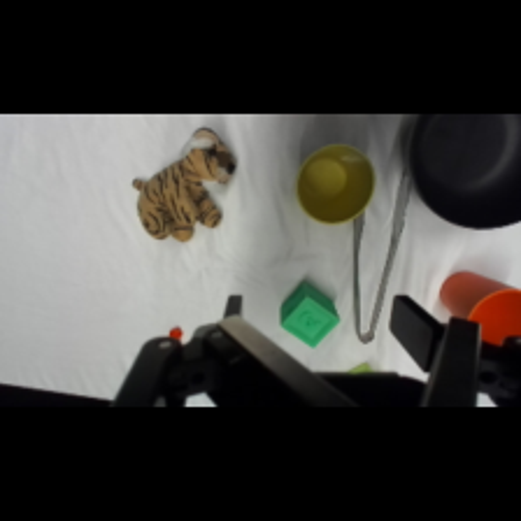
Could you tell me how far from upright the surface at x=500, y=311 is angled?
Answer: 31°
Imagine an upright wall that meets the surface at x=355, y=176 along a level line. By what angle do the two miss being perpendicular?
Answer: 52°
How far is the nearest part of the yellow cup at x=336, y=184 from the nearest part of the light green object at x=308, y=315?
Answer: 9.0cm
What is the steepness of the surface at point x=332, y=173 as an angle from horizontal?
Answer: 2°
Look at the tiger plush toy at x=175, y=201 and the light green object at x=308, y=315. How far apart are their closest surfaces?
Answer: 13.7cm
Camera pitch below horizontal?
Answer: 72°
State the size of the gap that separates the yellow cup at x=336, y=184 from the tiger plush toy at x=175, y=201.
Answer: 7.8cm
